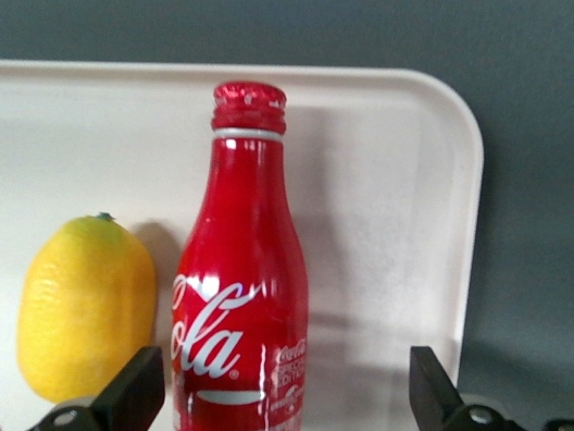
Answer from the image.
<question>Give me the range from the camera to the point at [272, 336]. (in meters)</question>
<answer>0.139</answer>
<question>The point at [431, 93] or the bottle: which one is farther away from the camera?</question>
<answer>point at [431, 93]</answer>
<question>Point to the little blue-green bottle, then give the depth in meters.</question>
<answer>can't see any little blue-green bottle</answer>
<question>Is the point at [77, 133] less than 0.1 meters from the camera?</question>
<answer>no</answer>
